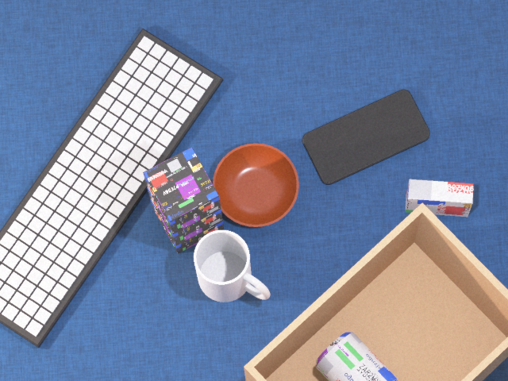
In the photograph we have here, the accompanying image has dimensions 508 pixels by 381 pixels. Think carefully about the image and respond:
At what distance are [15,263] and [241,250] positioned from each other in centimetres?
29.9

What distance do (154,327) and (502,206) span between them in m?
0.485

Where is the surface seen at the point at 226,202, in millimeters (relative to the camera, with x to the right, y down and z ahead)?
(-36, 16, 2676)

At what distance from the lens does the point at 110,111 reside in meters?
2.711

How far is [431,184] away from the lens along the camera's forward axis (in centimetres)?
261.4

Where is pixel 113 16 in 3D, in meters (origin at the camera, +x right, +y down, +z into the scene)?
(-0.191, -0.236, 2.759)

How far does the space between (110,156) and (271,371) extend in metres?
0.359

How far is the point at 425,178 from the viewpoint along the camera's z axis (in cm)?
269.5

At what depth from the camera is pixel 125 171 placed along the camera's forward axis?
8.824 feet

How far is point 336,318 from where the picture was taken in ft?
8.685

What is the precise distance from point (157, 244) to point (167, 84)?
0.215 metres

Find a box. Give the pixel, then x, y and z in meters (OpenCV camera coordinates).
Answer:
(440, 197), at (0.239, 0.009, 2.610)

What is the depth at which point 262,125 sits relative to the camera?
2.717 meters

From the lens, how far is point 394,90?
272.5cm

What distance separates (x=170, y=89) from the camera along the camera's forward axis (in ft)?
8.903

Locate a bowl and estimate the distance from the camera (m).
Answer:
[255, 184], 2.693 m
